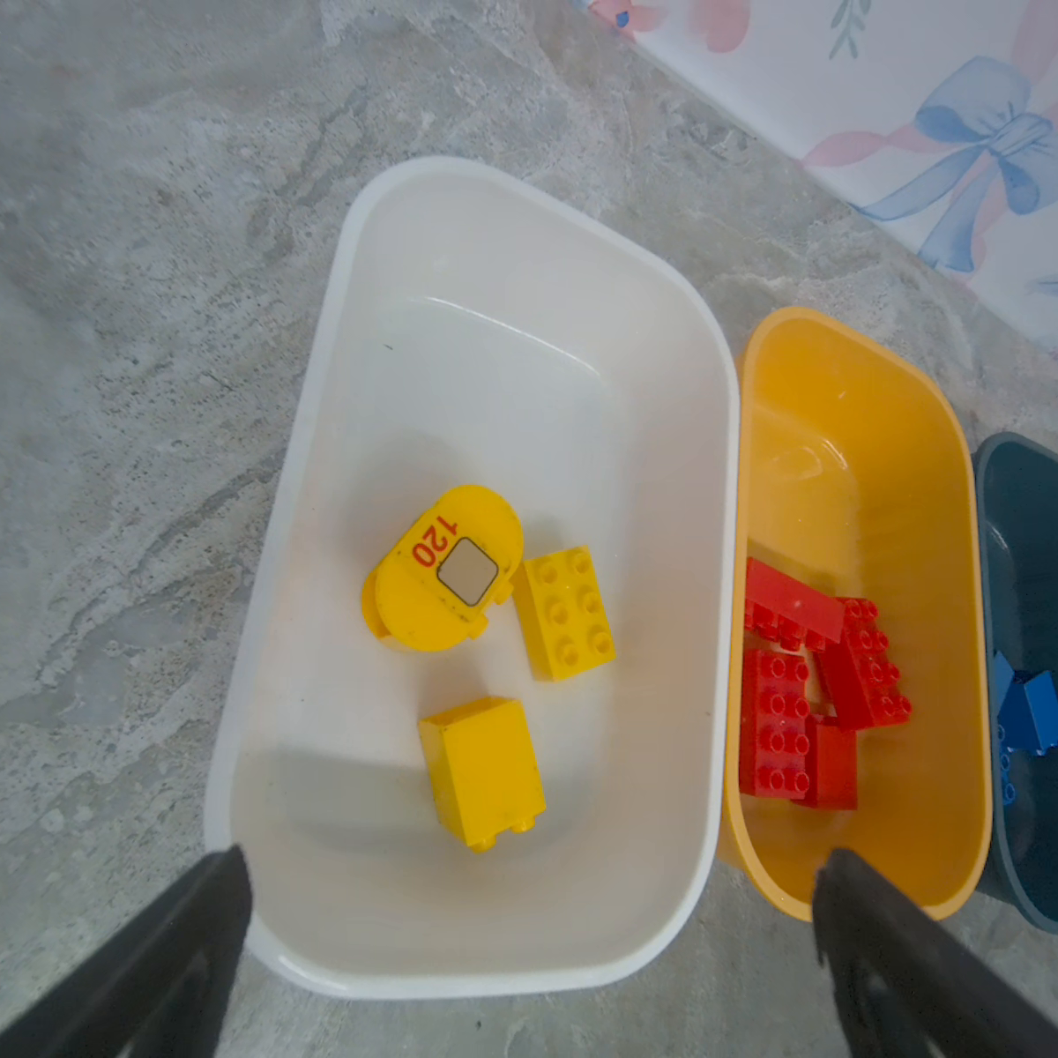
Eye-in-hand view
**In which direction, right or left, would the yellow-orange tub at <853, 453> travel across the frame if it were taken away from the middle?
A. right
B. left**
A. right

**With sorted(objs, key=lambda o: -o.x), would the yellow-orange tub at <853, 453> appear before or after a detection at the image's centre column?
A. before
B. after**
A. before

